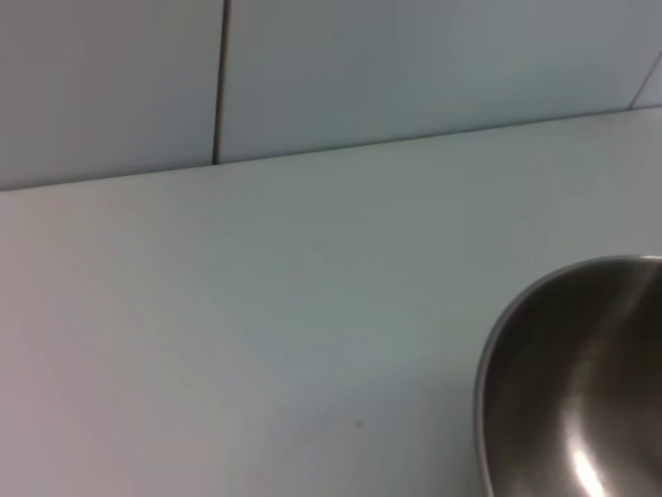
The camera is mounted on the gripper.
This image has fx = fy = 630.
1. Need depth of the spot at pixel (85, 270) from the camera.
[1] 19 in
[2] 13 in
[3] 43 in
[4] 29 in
[2] 13 in
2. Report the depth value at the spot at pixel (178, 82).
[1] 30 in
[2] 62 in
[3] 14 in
[3] 14 in
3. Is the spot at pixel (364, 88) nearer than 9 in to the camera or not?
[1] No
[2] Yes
[1] No
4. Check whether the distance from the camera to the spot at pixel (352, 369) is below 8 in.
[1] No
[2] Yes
[1] No
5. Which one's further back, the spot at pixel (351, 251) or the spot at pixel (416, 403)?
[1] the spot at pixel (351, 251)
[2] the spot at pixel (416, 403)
[1] the spot at pixel (351, 251)
